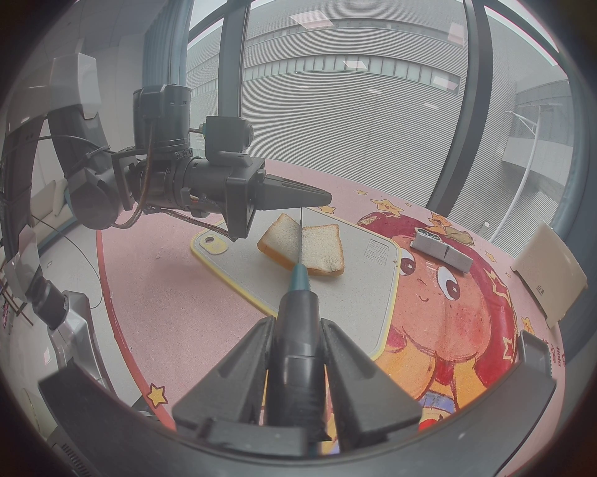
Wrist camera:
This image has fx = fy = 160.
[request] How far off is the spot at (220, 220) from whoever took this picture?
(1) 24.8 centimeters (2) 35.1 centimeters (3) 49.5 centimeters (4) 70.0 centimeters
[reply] (1) 24.8 centimeters
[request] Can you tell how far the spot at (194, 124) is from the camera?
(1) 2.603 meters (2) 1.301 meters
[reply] (2) 1.301 meters
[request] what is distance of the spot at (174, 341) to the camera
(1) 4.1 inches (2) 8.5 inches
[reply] (1) 4.1 inches
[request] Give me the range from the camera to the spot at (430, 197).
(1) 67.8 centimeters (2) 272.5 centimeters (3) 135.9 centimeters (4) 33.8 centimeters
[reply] (1) 67.8 centimeters
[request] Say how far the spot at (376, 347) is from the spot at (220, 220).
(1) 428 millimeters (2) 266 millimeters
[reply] (2) 266 millimeters
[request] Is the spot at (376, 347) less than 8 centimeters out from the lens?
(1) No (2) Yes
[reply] (1) No
